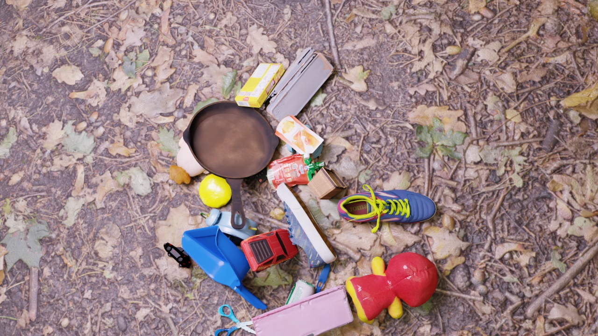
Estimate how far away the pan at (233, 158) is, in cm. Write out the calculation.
Endpoints: (189, 123), (244, 222)
Real span ≈ 29.3 cm
Apparent span = sqrt((244 - 189)^2 + (222 - 123)^2) = 113 px
Focal length ≈ 430 px
Depth = focal length * real span / apparent span = 430 * 29.3 / 113 = 111.5 cm
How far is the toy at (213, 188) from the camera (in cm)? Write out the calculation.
Endpoints: (213, 174), (213, 208)
Real span ≈ 9.0 cm
Apparent span = 208 - 174 = 34 px
Depth = focal length * real span / apparent span = 430 * 9.0 / 34 = 113.8 cm
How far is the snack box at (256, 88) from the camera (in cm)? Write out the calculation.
Endpoints: (276, 63), (245, 106)
Real span ≈ 14.5 cm
Apparent span = sqrt((276 - 245)^2 + (106 - 63)^2) = 53 px
Depth = focal length * real span / apparent span = 430 * 14.5 / 53 = 117.6 cm
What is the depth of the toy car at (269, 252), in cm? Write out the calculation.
Endpoints: (245, 257), (290, 240)
Real span ≈ 11.5 cm
Apparent span = sqrt((290 - 245)^2 + (257 - 240)^2) = 48 px
Depth = focal length * real span / apparent span = 430 * 11.5 / 48 = 103.0 cm
